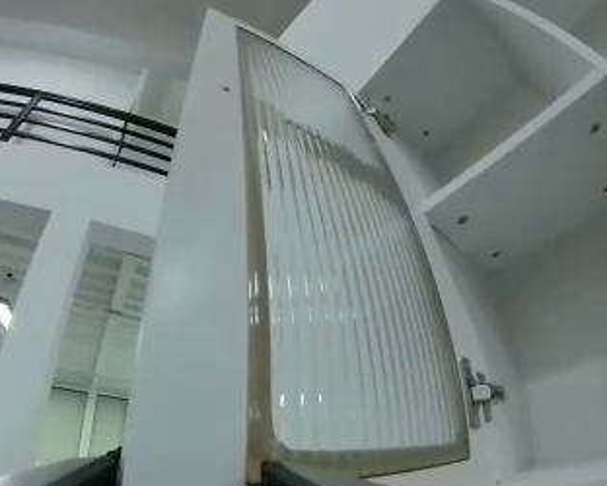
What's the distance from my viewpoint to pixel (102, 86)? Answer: 247.1 centimetres
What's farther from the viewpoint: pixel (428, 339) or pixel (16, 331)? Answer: Pixel (16, 331)
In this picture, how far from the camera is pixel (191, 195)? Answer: 13.1 centimetres
